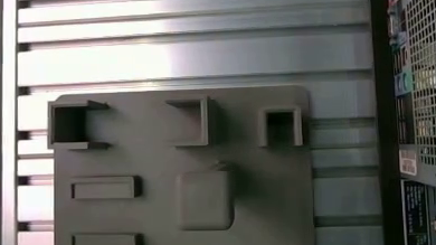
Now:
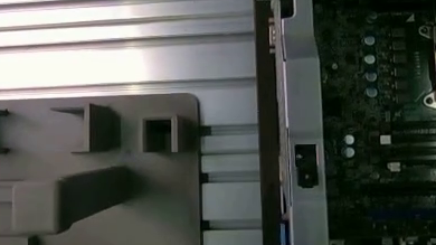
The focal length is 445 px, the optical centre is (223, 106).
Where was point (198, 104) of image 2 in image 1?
[309, 97]
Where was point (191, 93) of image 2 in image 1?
[301, 85]
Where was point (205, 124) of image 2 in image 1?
[315, 118]
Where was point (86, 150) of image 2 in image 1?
[203, 144]
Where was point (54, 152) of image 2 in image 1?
[159, 147]
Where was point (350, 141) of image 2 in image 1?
out of view
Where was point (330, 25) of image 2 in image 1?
out of view
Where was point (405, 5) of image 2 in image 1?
out of view
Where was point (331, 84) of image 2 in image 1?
out of view
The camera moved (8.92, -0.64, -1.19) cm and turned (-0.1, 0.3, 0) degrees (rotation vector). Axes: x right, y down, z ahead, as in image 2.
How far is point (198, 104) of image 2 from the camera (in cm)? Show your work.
Same point in image 1: (309, 97)
Lens distortion: small
With the camera's turn undone = (309, 97) rotated by (0.1, -0.3, 0) degrees = (307, 96)
Shift in x = 307 - 198 = 109 px
Pixels from centre = 307 - 223 = 84 px
Depth = (focal length × move right - pixels from centre × move ahead) / shift = (445 × 8.92 - 84 × (-1.19)) / 109 = (3969.4 - (-99.96)) / 109 = 4069.36 / 109 = 37.3 cm
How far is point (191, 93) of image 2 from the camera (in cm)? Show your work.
Same point in image 1: (301, 85)
Lens distortion: small
With the camera's turn undone = (301, 85) rotated by (0.1, -0.3, 0) degrees = (299, 84)
Shift in x = 299 - 191 = 108 px
Pixels from centre = 299 - 223 = 76 px
Depth = (focal length × move right - pixels from centre × move ahead) / shift = (445 × 8.92 - 76 × (-1.19)) / 108 = (3969.4 - (-90.44)) / 108 = 4059.84 / 108 = 37.6 cm
